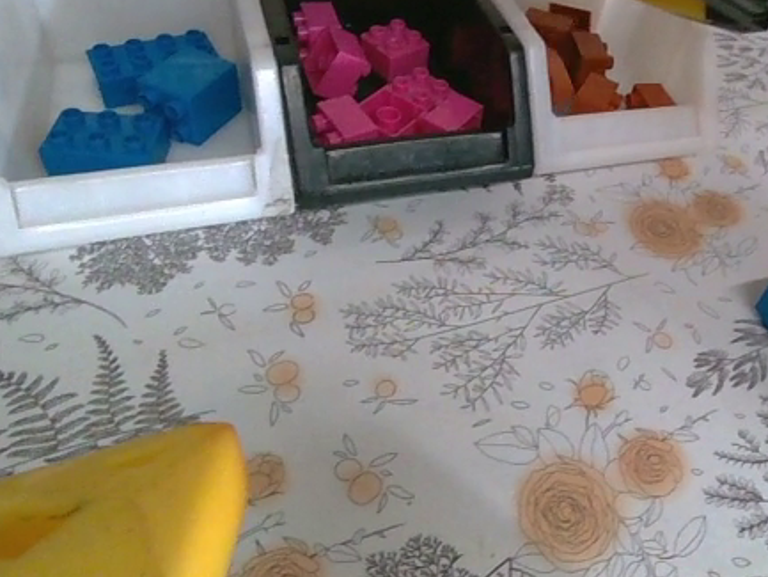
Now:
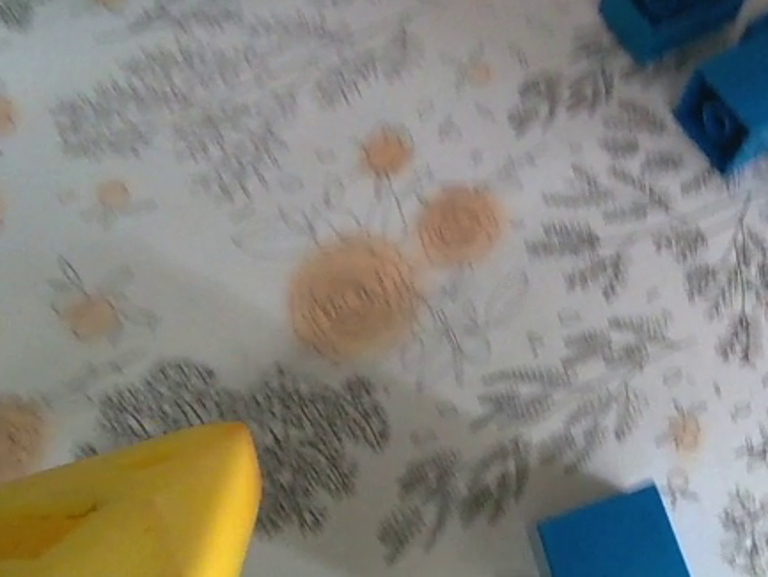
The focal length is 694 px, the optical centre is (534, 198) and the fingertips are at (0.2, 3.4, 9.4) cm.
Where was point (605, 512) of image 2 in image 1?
out of view
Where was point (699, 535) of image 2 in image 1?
out of view
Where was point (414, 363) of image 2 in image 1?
out of view
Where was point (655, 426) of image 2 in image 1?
out of view
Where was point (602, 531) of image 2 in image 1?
out of view
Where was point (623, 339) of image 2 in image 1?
out of view
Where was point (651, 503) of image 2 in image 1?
out of view
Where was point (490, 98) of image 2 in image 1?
[672, 363]
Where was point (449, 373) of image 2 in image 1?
out of view
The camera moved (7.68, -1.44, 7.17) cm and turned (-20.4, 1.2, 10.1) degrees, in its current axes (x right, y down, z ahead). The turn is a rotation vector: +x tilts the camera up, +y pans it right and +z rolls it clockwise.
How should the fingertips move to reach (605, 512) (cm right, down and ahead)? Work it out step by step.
In image 1: out of view, so can't triangulate
Depth ≈ 16.8 cm
Right of the camera = (x − centre x) × depth / focal length = (605 − 534) × 16.8 / 694 = 1.7 cm
Down from the camera = (y − centre y) × depth / focal length = (512 − 198) × 16.8 / 694 = 7.6 cm
Offset = (right, down, depth) − fingertips = (1.7, 7.6, 16.8) − (0.2, 3.4, 9.4) = (1.5, 4.2, 7.4) cm
Would closing now pinch that exact spot? no
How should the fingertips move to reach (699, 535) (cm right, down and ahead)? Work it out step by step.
In image 1: out of view, so can't triangulate
Depth ≈ 19.7 cm
Right of the camera = (x − centre x) × depth / focal length = (699 − 534) × 19.7 / 694 = 4.7 cm
Down from the camera = (y − centre y) × depth / focal length = (535 − 198) × 19.7 / 694 = 9.6 cm
Offset = (right, down, depth) − fingertips = (4.7, 9.6, 19.7) − (0.2, 3.4, 9.4) = (4.5, 6.2, 10.3) cm
Would closing now pinch that exact spot? no
